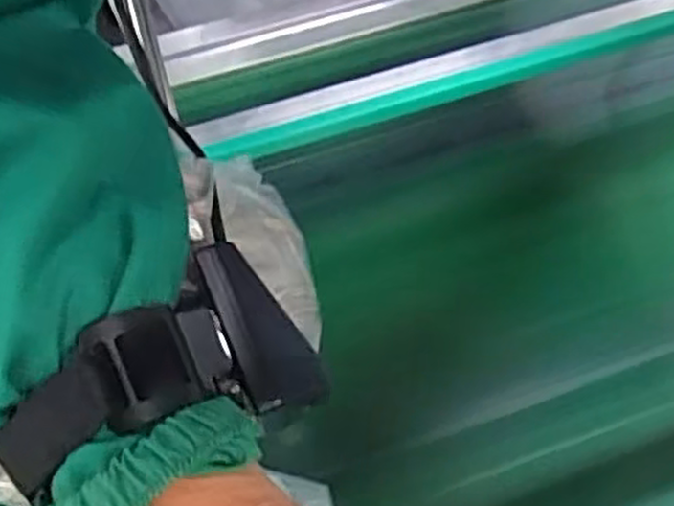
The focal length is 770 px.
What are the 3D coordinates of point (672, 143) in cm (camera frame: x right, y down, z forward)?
(22.2, -7.3, 50.3)

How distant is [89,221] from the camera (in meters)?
0.279

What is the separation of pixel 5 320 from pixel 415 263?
28.7 cm

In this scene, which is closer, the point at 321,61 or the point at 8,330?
the point at 8,330

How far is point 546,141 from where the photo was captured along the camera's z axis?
1.659ft

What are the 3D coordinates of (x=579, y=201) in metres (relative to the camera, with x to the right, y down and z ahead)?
(0.158, -0.034, 0.497)

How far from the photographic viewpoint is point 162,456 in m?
0.228

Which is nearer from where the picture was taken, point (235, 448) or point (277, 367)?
point (235, 448)

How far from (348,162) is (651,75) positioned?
0.711 feet

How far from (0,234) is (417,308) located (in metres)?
0.280

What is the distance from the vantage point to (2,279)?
0.238m

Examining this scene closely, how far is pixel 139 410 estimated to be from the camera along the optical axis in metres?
0.238

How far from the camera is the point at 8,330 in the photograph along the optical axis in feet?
0.764

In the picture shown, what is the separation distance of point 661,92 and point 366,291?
0.799 feet

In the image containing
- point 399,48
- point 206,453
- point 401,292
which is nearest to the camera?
point 206,453

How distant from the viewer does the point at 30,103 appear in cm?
26.7

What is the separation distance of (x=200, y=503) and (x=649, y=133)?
39.9 centimetres

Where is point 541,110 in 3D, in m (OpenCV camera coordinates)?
(0.137, -0.095, 0.509)

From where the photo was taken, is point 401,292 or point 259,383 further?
point 401,292

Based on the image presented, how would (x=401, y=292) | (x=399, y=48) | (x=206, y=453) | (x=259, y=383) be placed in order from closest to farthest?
(x=206, y=453) < (x=259, y=383) < (x=401, y=292) < (x=399, y=48)

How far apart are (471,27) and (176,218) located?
306 millimetres

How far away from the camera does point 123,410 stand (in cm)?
23.7

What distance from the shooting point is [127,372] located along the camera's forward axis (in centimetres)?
24.0
